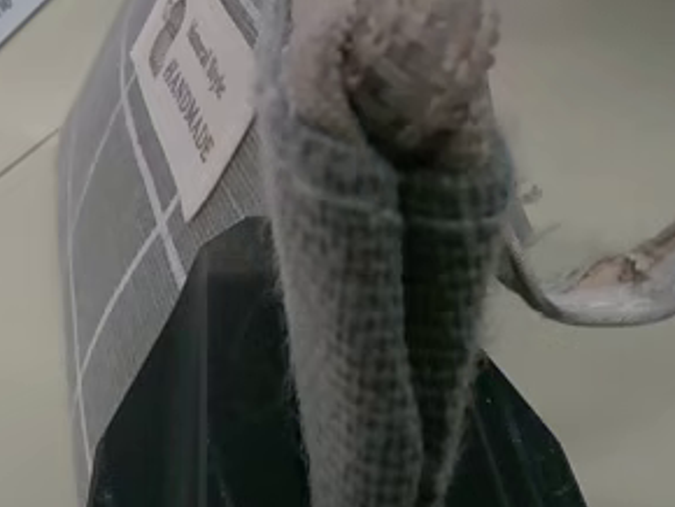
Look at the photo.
Say whether point (136,208) sits closer to the lens than point (559,482) does.
(1) No
(2) Yes

1

From this vantage point, how far off is point (189,287)?
(1) 0.041 m
(2) 0.076 m

2

Between point (136,208) and point (19,126), what's the distance?
(1) 0.113 m
(2) 0.160 m

2

distance point (129,75) and point (559,482)
(1) 0.118 m
(2) 0.246 m

1

